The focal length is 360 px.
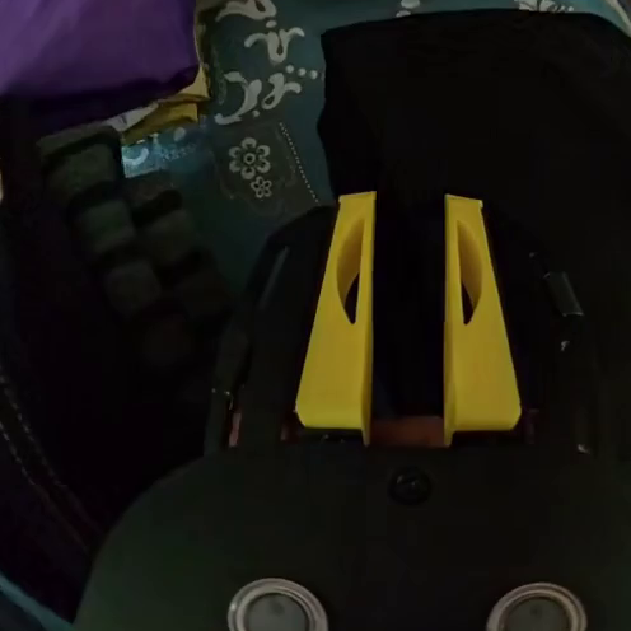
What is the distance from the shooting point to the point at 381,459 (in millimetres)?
56

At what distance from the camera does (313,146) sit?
1.102 feet

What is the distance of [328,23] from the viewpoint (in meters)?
0.315

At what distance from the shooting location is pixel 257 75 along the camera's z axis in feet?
1.080

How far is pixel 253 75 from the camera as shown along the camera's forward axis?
12.97 inches

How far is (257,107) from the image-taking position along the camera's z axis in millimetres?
334

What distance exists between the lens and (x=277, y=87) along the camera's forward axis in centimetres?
33.0

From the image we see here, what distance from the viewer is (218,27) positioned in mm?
319

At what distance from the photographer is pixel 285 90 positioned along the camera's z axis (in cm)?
33.0
